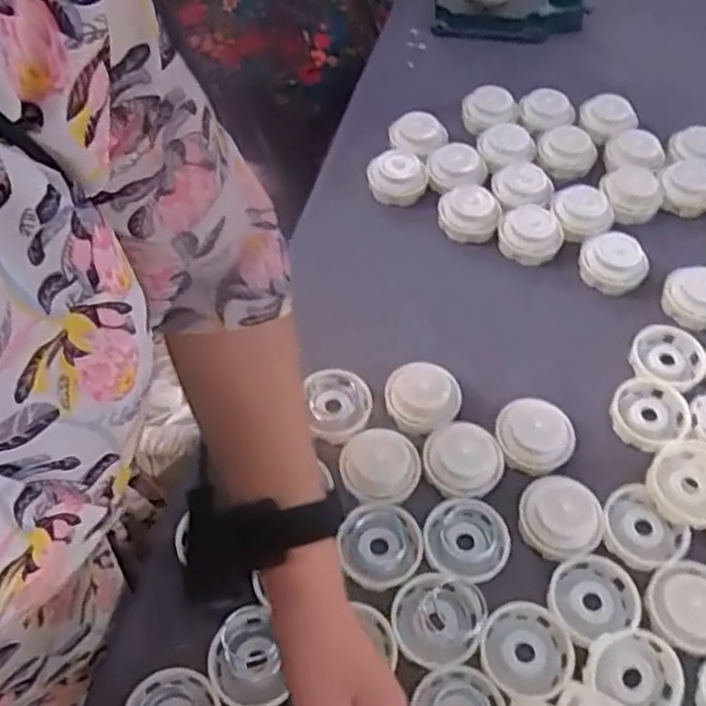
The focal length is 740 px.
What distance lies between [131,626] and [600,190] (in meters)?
0.58

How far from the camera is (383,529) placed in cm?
53.7

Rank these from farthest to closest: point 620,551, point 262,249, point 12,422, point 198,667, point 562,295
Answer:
point 562,295 > point 620,551 > point 198,667 > point 262,249 > point 12,422

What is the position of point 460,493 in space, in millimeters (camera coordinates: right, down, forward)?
(81, 106, 555)

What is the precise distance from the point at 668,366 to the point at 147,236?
0.47 metres

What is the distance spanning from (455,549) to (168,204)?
33.0cm

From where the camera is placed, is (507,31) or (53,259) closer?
(53,259)

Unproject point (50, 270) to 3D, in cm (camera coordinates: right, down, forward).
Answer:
(-11.0, -3.0, 26.8)

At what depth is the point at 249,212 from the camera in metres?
0.38

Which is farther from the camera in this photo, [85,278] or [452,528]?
[452,528]

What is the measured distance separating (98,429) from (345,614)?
16.3cm

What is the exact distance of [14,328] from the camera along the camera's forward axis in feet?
0.86

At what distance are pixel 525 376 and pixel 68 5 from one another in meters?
0.60

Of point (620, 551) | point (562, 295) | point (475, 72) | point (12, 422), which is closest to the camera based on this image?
point (12, 422)

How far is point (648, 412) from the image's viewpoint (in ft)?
1.97

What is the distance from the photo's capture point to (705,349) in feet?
2.07

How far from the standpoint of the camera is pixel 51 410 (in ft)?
0.93

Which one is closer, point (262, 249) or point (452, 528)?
point (262, 249)

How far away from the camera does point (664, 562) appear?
21.02 inches

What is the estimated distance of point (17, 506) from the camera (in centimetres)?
27.5

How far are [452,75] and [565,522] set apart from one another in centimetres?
59.7

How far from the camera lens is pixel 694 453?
0.57 metres

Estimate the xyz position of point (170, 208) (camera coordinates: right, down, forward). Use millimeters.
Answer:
(-85, -67, 342)
